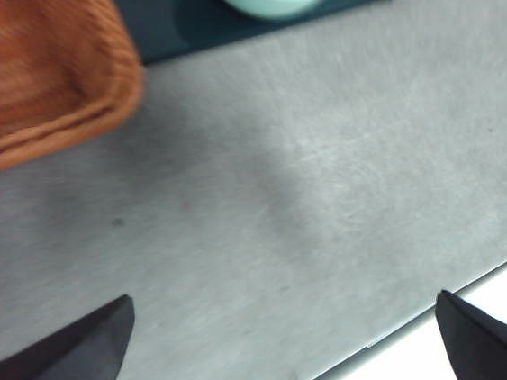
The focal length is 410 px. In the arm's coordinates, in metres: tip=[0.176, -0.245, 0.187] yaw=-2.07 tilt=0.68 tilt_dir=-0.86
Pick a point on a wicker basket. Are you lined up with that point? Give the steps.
Wicker basket: pixel (67, 70)
Spot straight below the gripper: (221, 313)
Error right in the picture ≈ -0.108 m
Error up in the picture ≈ 0.155 m
Picture right, in the arm's axes = (cos(yaw), sin(yaw)) = (cos(-2.07), sin(-2.07)) = (-0.479, -0.878)
Picture up, in the arm's axes = (-sin(yaw), cos(yaw)) = (0.878, -0.479)
Move = error right * picture right + error up * picture up = -0.108 * (-0.479, -0.878) + 0.155 * (0.878, -0.479) = (0.188, 0.021) m
Target = tip + move = (0.176, -0.245) + (0.188, 0.021) = (0.364, -0.224) m
Distance to move = sqrt(0.188^2 + 0.021^2) = 0.189 m
Lined up (within 0.02 m)? 0.189 >= 0.02, so no
